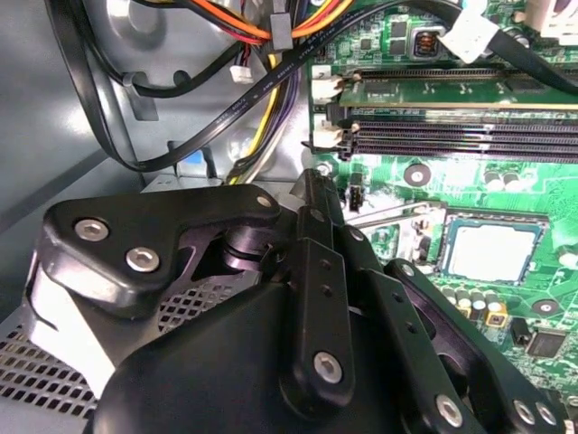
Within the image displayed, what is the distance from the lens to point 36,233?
0.511 feet

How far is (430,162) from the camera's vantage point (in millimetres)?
160

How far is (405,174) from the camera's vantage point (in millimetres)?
166

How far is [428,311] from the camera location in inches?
4.24

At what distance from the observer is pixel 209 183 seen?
0.662ft

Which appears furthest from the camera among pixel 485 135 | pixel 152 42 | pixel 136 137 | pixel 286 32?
pixel 136 137

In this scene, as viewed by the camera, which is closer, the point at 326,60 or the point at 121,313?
the point at 121,313

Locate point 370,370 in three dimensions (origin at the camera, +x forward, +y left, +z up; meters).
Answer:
(0.076, -0.018, -0.033)

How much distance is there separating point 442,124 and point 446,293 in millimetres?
99

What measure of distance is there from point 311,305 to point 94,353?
42 mm

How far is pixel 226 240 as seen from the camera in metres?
0.113

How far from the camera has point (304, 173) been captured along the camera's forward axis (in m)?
0.160

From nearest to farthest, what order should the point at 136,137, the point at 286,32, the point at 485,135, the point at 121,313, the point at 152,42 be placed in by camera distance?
the point at 121,313 < the point at 286,32 < the point at 485,135 < the point at 152,42 < the point at 136,137

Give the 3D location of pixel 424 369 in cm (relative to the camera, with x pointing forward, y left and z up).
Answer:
(7.2, -2.8, -3.2)

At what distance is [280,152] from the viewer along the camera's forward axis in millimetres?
186

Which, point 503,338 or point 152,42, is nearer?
point 152,42

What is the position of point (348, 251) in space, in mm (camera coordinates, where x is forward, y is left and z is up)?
(116, -19, -12)

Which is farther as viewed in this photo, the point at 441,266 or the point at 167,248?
the point at 441,266

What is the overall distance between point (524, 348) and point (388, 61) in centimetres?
18.8

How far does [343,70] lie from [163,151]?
0.377 feet

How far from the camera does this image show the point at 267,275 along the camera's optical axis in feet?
0.357

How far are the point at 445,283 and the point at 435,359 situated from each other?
132mm

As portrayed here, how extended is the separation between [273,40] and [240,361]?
86 mm
